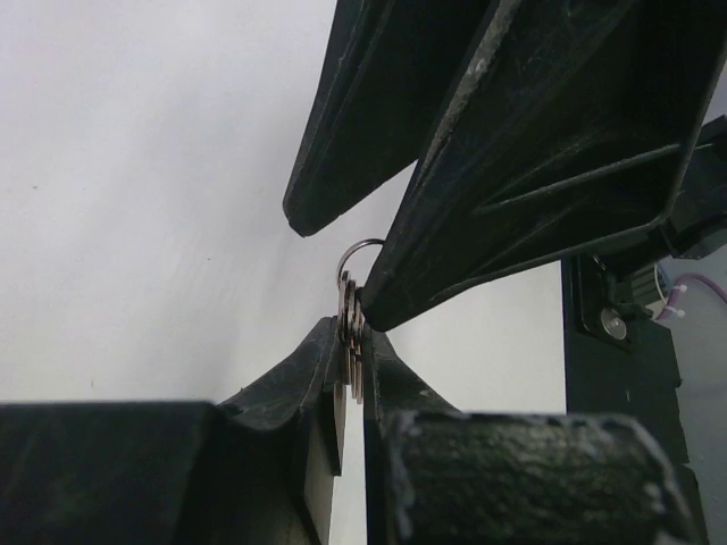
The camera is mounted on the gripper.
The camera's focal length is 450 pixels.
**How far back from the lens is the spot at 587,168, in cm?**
Maybe 9.7 centimeters.

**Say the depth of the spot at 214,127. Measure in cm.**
Approximately 31.1 centimeters.

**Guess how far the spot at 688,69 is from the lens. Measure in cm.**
It's roughly 8.1 centimeters from the lens.

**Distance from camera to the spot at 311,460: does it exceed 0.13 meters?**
Nope.

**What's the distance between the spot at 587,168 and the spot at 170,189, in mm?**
251 millimeters

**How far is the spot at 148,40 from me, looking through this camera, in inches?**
It's about 12.6 inches away.

